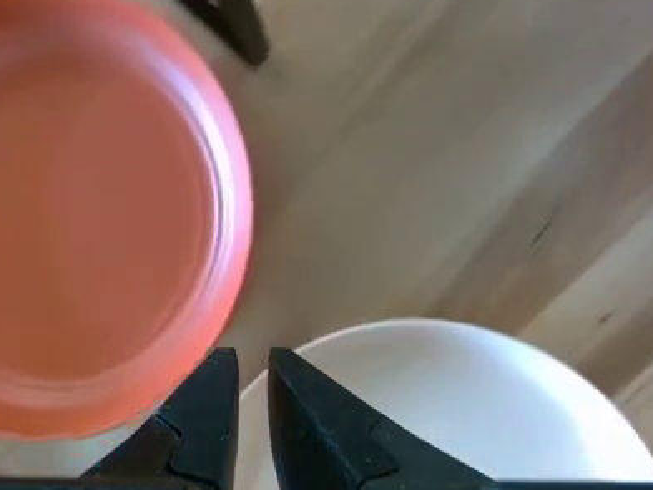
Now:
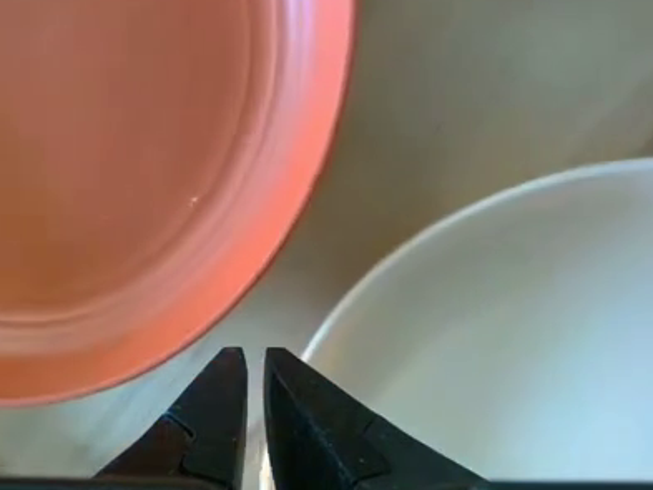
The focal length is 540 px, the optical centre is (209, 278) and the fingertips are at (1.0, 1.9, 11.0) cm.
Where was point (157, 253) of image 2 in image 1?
[140, 345]
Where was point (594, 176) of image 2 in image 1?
[400, 325]
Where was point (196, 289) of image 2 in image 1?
[162, 369]
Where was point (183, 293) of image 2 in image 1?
[153, 376]
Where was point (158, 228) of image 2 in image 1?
[142, 333]
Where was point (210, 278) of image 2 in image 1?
[170, 363]
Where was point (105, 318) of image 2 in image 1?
[102, 386]
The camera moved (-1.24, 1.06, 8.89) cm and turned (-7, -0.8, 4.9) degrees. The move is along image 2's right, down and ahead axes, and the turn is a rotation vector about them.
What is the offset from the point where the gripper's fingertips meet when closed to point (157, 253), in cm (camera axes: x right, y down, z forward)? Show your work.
Same point in image 1: (140, 345)
Lens distortion: small
With the camera's turn undone = (140, 345) rotated by (7, 0.8, -4.9) degrees = (151, 284)
Parallax in y = 284 − 253 = 31 px
Pixels from centre = 284 − 278 = 6 px
Depth = (focal length × move down − pixels from centre × move ahead) / parallax = (540 × 1.06 − 6 × 8.89) / 31 = (572.4 − 53.34) / 31 = 519.06 / 31 = 16.7 cm
Right of the camera = (x − centre x) × depth / focal length = (157 − 209) × 16.7 / 540 = -1.6 cm
Down from the camera = (y − centre y) × depth / focal length = (253 − 278) × 16.7 / 540 = -0.8 cm
Offset = (right, down, depth) − fingertips = (-1.6, -0.8, 16.7) − (1.0, 1.9, 11.0) = (-2.6, -2.7, 5.7) cm
If I closed now, would that point be between the fingertips? no
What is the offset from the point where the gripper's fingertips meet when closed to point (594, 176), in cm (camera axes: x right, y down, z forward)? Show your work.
Same point in image 1: (400, 325)
Lens distortion: small
With the camera's turn undone = (400, 325) rotated by (7, 0.8, -4.9) degrees = (409, 242)
Parallax in x = 409 − 594 = -185 px
Pixels from centre = 409 − 209 = 200 px
Depth = (focal length × move right − pixels from centre × move ahead) / parallax = (540 × (-1.24) − 200 × 8.89) / (-185) = (-669.6 − 1778) / (-185) = -2447.6 / (-185) = 13.2 cm
Right of the camera = (x − centre x) × depth / focal length = (594 − 209) × 13.2 / 540 = 9.4 cm
Down from the camera = (y − centre y) × depth / focal length = (176 − 278) × 13.2 / 540 = -2.5 cm
Offset = (right, down, depth) − fingertips = (9.4, -2.5, 13.2) − (1.0, 1.9, 11.0) = (8.4, -4.4, 2.2) cm
If I closed now, would that point be between the fingertips? no
